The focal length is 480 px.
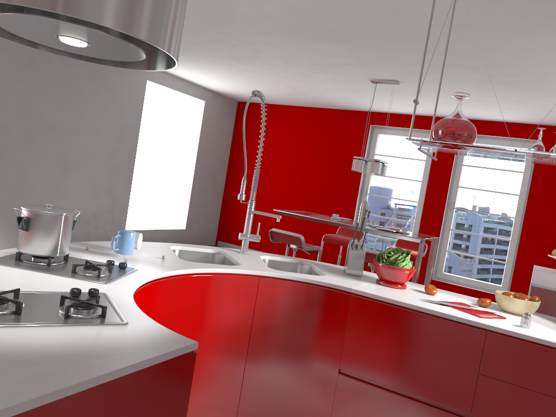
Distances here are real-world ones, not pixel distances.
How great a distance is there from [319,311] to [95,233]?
4723 millimetres

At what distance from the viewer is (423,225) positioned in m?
6.94

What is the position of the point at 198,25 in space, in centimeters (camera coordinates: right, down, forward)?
(-72, -166, 437)

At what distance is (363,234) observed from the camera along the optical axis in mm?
6360

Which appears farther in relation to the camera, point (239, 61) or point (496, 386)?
point (239, 61)

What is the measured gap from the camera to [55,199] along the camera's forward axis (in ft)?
18.7

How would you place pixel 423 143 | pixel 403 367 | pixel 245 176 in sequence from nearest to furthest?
pixel 403 367 → pixel 423 143 → pixel 245 176

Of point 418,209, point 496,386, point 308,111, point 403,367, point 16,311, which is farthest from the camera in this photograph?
point 308,111

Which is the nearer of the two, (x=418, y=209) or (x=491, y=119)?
(x=491, y=119)

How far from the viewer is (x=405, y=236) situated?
187 inches

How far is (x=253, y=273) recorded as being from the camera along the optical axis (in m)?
2.33

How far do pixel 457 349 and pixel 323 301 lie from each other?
2.08 feet

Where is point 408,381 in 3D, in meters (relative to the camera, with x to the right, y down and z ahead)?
(0.59, 0.78, 2.16)

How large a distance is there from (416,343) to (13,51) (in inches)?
194

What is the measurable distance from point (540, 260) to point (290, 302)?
200 inches

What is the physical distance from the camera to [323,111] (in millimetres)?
7743

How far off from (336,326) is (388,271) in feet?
1.30

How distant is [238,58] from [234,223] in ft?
12.1

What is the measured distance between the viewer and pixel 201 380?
2.28 meters

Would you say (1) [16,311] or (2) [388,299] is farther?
(2) [388,299]

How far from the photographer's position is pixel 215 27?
4.35 meters

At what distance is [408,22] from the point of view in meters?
3.46

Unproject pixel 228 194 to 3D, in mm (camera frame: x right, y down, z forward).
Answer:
(-886, -256, 8584)
